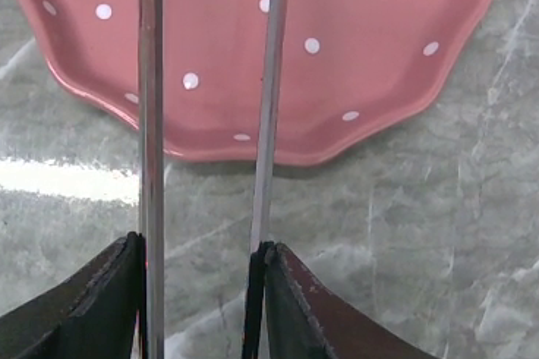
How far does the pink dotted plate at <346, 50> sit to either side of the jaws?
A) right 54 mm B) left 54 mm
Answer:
A
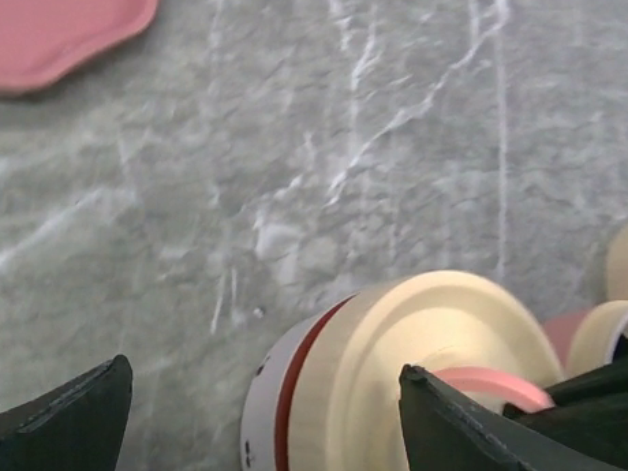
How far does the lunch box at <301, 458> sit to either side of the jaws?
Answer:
right 11 mm
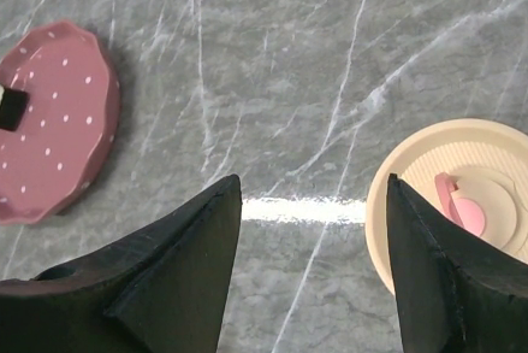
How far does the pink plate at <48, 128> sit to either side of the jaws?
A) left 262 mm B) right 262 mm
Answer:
A
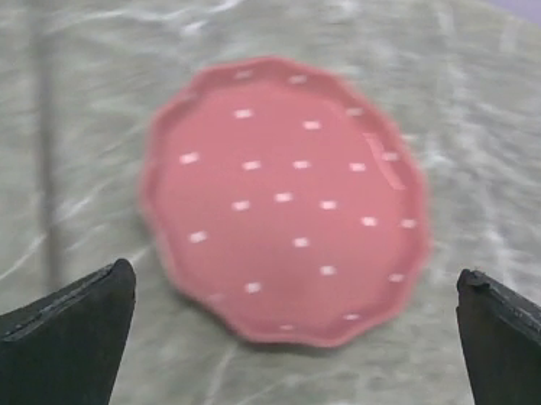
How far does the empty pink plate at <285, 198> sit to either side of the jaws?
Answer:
left 16 mm
